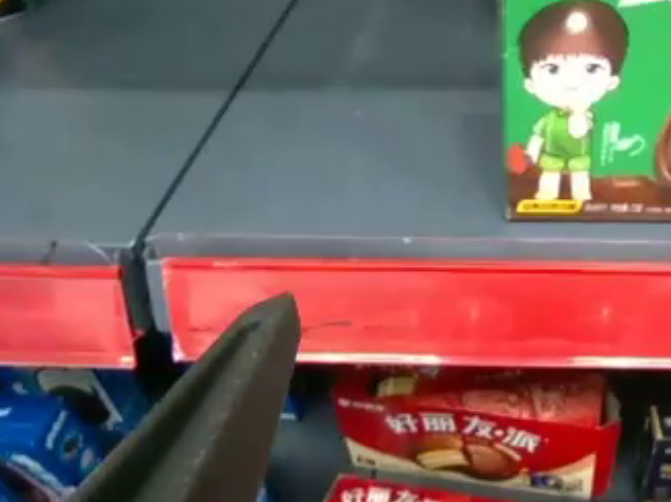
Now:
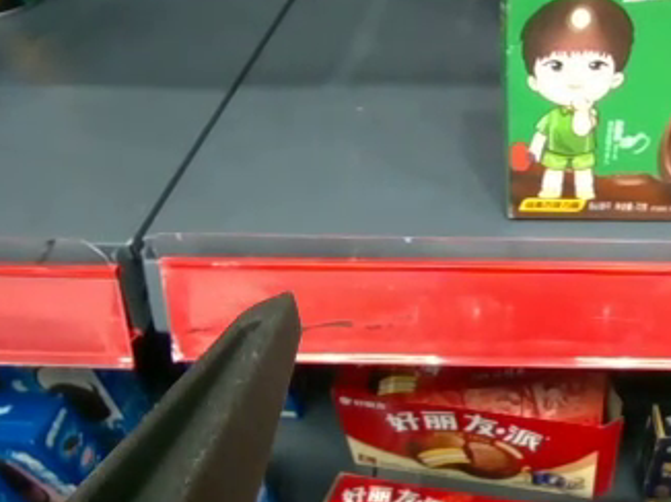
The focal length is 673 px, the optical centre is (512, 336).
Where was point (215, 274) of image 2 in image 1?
[216, 275]
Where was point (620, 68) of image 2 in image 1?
[616, 71]
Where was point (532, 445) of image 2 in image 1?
[530, 447]
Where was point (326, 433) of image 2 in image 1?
[325, 435]
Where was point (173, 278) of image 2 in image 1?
[175, 279]
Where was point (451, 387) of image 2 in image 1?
[450, 389]
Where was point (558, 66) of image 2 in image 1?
[555, 69]
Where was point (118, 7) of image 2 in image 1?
[119, 11]
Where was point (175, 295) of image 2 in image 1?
[177, 295]
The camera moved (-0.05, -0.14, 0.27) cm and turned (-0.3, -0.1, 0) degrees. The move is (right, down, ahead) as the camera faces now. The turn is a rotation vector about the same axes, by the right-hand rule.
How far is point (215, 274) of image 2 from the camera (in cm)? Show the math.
Match in image 1: (216, 275)
Lens distortion: small
Without the rotation = (216, 275) rotated by (0.3, 0.1, 0) degrees = (217, 271)
Disparity in y = 271 - 274 = -3 px, too small to triangulate
Depth by eye ≈ 26.0 cm
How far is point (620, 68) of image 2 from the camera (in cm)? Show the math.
Match in image 1: (616, 71)
Lens distortion: small
Without the rotation = (616, 71) rotated by (0.3, 0.1, 0) degrees = (617, 67)
Disparity in x = 617 - 620 = -3 px, too small to triangulate
Depth by eye ≈ 20.5 cm
